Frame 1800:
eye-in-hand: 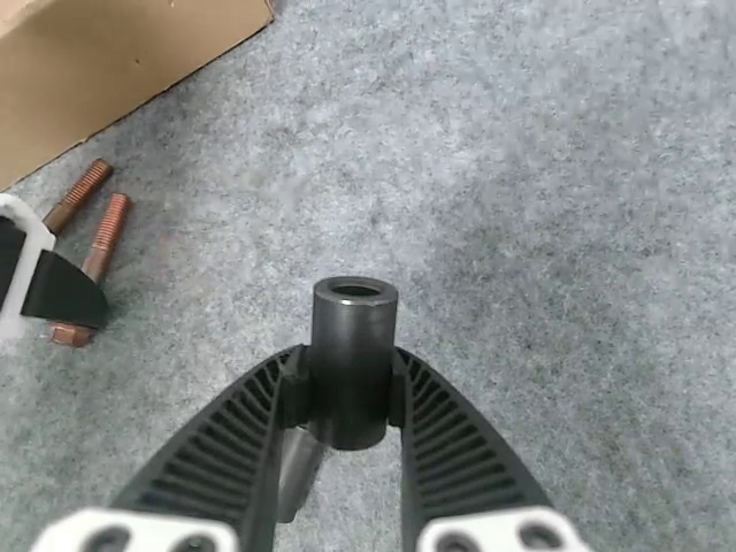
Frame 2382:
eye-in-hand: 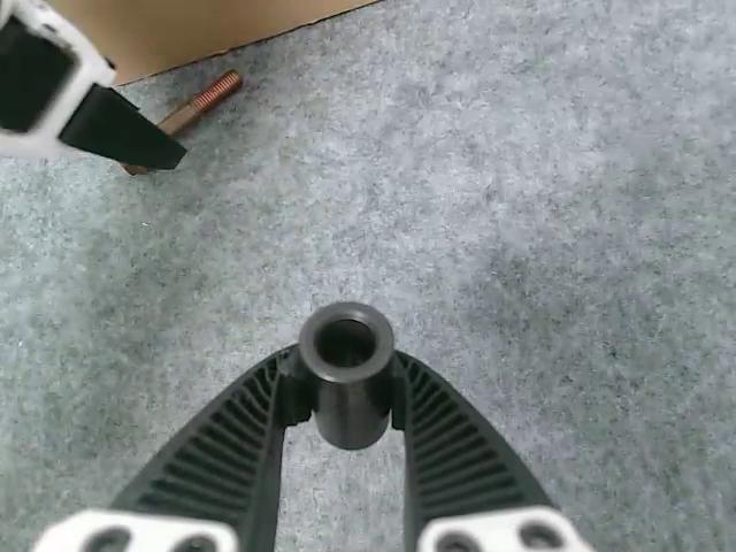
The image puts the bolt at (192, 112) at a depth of 26cm.
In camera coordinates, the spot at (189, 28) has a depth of 26cm.
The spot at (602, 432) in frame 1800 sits 19cm from the camera.
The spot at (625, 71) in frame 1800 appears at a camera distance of 22cm.
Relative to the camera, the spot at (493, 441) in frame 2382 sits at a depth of 10cm.
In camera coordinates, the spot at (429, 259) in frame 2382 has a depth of 23cm.
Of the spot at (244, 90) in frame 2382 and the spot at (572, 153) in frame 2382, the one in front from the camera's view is the spot at (572, 153) in frame 2382.
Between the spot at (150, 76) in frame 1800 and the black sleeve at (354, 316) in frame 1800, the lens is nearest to the black sleeve at (354, 316) in frame 1800.
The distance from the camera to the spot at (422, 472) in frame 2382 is 9cm.
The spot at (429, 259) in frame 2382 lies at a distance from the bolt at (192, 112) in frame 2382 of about 14cm.
